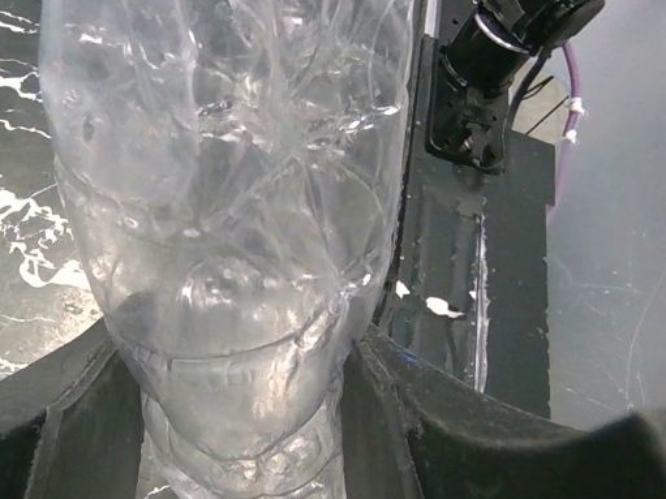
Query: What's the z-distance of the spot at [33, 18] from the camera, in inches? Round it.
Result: 16
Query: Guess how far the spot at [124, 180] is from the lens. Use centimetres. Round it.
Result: 8
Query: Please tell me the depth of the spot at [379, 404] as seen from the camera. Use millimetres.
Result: 87
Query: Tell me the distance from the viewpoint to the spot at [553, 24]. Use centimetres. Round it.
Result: 41
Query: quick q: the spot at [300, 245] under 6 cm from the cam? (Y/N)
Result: N
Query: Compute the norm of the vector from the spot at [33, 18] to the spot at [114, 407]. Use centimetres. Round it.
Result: 42
